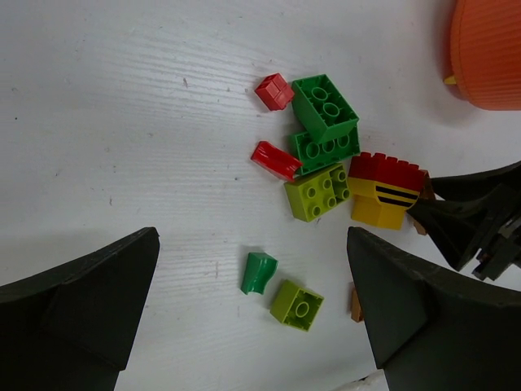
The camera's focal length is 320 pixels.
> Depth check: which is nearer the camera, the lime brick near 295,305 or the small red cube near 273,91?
small red cube
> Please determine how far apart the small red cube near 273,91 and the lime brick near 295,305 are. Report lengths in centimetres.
17
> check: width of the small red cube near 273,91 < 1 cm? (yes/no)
no
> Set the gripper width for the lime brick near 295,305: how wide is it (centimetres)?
4
